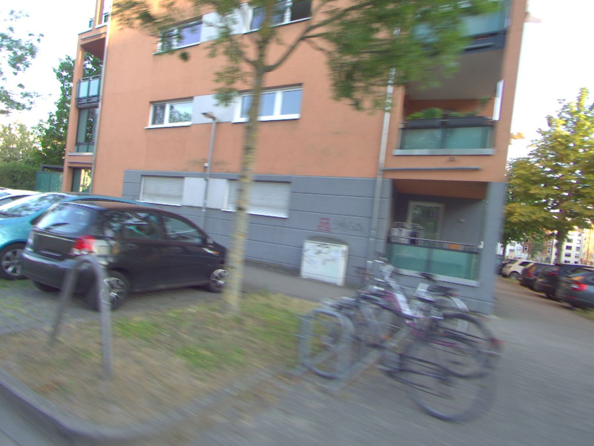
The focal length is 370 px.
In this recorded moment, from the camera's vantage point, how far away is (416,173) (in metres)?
8.98

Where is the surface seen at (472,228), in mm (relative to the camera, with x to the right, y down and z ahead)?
(5183, 174, 11101)

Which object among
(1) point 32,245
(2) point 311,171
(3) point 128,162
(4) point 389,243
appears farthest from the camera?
(3) point 128,162

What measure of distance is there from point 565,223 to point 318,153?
1646cm

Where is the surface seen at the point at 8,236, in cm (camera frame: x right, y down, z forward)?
(-482, 21, 589)

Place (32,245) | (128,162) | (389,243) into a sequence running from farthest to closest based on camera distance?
(128,162), (389,243), (32,245)

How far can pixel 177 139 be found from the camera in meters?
13.4

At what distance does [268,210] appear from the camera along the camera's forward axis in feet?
36.9

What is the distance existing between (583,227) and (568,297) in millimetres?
12913

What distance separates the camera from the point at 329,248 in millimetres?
9509

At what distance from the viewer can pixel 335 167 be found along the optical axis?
1005 centimetres

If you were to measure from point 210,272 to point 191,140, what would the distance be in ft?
24.6

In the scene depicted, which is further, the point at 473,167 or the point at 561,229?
the point at 561,229

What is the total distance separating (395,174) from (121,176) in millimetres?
11291

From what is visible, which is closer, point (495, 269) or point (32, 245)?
point (32, 245)

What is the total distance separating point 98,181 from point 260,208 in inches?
345

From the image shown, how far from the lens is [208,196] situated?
12.3 m

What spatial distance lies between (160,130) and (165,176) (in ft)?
5.69

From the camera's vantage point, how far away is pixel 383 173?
9.38 metres

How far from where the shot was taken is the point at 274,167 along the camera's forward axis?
11.1 metres

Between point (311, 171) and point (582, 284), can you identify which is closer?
point (311, 171)

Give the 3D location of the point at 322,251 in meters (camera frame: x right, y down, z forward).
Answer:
(0.67, 0.72, 9.75)

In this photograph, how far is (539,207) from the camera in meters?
20.8
